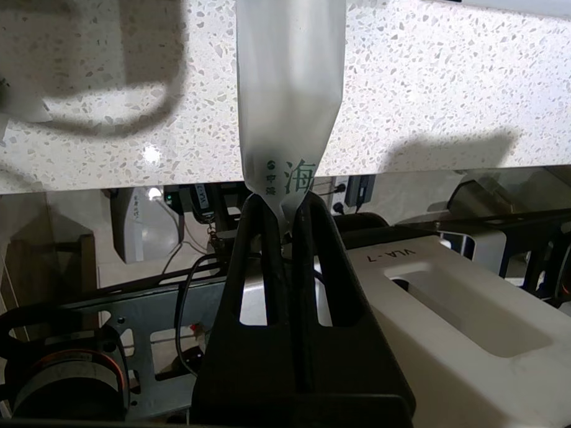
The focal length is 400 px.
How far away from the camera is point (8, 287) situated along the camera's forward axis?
2.123 ft

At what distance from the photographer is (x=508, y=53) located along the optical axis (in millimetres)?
307

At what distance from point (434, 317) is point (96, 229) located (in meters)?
1.285

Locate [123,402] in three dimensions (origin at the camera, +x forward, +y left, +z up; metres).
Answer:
(0.339, 0.142, -0.165)

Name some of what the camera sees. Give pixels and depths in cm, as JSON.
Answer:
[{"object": "long frosted plastic packet", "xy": [290, 85], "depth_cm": 10.3}, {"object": "speckled stone counter", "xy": [472, 85], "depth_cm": 31.4}]

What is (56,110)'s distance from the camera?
0.693 feet

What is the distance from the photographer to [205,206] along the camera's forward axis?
495 millimetres

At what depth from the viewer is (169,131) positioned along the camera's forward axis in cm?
24.5

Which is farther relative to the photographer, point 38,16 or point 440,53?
point 440,53

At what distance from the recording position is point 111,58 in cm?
20.6

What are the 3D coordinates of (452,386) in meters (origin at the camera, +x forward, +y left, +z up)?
(0.289, -0.115, -0.120)

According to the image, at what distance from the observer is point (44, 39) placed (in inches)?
7.40

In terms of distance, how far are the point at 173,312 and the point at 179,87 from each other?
0.236 metres

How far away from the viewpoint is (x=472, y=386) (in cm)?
27.8

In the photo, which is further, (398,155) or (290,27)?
(398,155)

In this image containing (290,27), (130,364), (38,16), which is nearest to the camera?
(290,27)

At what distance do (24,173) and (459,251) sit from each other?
46.9cm

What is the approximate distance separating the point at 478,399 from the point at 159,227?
1017 millimetres
